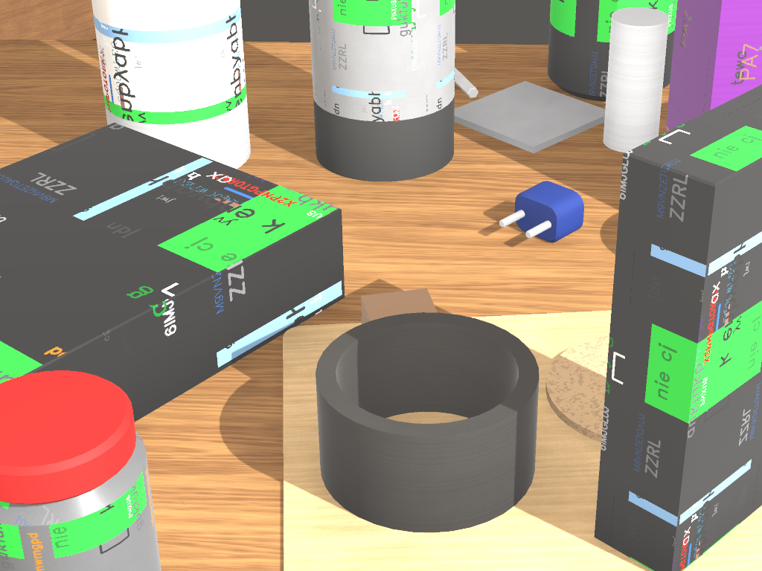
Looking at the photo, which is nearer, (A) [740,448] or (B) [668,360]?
(B) [668,360]

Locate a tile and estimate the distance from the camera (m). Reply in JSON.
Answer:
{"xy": [529, 116], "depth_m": 0.917}

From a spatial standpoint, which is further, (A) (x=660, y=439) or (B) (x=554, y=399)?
(B) (x=554, y=399)

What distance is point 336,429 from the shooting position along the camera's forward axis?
21.94 inches

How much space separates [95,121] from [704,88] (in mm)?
416

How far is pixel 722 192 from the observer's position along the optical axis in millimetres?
452

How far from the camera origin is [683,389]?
1.608 feet

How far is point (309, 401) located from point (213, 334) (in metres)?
0.057

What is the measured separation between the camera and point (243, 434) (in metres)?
0.623

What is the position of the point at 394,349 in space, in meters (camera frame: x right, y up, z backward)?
(0.006, -0.028, -0.613)

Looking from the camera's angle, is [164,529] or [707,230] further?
[164,529]

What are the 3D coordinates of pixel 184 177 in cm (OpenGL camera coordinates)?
(-10.4, 5.7, -73.3)

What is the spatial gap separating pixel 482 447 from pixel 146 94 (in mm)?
372

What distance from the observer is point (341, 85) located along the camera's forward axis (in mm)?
822

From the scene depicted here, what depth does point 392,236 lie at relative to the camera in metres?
0.785

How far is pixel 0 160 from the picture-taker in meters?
0.884

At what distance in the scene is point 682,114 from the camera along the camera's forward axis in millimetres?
777

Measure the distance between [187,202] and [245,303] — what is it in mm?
74

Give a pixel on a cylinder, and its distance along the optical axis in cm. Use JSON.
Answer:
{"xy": [635, 77], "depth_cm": 85.0}
